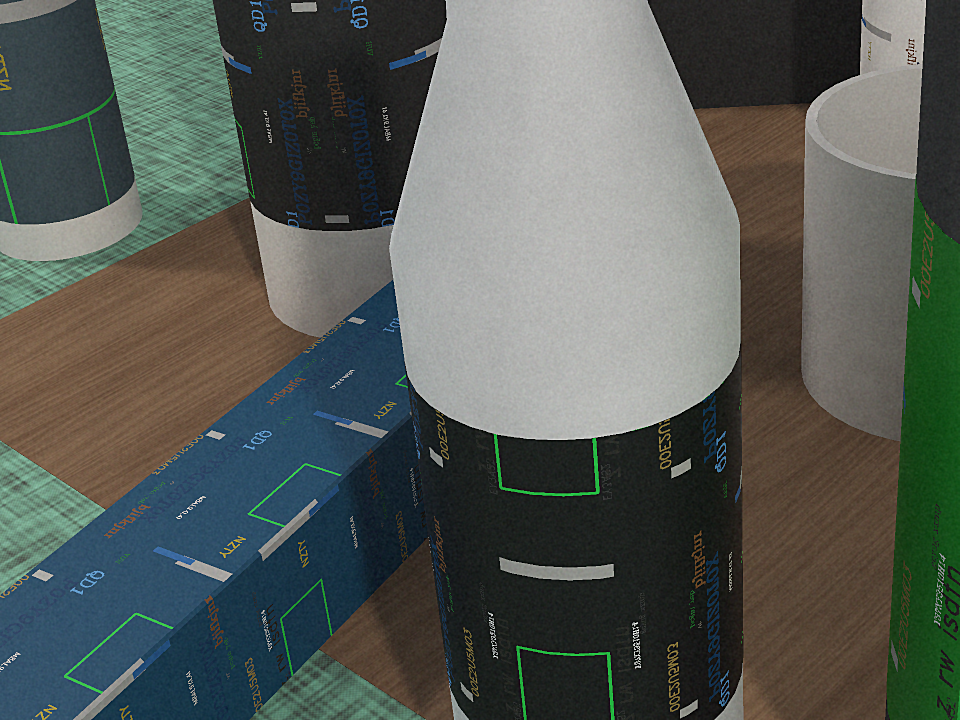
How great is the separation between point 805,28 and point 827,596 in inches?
11.73

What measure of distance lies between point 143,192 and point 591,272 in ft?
1.347

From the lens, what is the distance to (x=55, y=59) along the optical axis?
1.819ft

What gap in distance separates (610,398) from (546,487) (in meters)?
0.020

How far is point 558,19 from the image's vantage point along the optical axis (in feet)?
0.795

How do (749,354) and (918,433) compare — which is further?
(749,354)

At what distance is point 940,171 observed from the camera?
23.9 cm

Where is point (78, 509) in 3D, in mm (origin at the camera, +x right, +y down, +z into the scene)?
(-113, 42, 458)

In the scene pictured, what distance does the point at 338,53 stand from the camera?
18.46 inches

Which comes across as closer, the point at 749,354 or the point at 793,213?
the point at 749,354

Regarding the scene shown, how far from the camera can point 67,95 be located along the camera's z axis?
1.845 feet

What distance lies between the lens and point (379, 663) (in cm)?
39.3

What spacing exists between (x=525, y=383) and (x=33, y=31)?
345 millimetres

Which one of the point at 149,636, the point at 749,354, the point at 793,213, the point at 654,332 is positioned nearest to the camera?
the point at 654,332

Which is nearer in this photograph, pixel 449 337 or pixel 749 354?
pixel 449 337

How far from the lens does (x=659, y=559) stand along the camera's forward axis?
0.926ft

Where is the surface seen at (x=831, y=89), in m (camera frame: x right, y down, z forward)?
(0.099, -0.076, 0.457)

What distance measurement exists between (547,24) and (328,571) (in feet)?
0.618

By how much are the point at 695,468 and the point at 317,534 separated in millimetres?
135

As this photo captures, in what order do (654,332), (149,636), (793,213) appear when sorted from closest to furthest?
(654,332)
(149,636)
(793,213)

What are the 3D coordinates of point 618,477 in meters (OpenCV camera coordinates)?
(0.023, 0.020, 0.270)

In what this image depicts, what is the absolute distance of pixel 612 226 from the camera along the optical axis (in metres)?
0.251

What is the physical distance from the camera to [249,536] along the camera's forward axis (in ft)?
1.226
